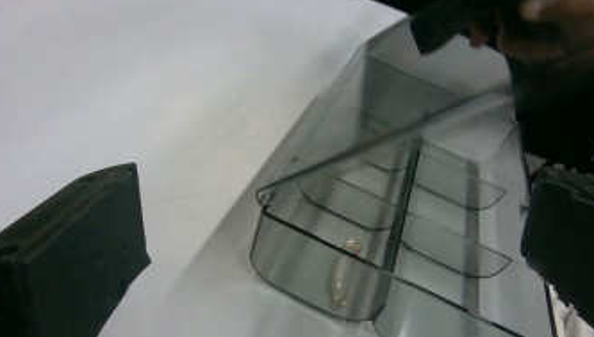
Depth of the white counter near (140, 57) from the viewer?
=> 289 mm.
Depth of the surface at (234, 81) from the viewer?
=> 300 mm.
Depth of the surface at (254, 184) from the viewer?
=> 226 mm.
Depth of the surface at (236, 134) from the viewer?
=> 255 mm.
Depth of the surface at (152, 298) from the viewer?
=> 162 mm.
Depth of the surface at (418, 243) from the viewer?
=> 214 mm.
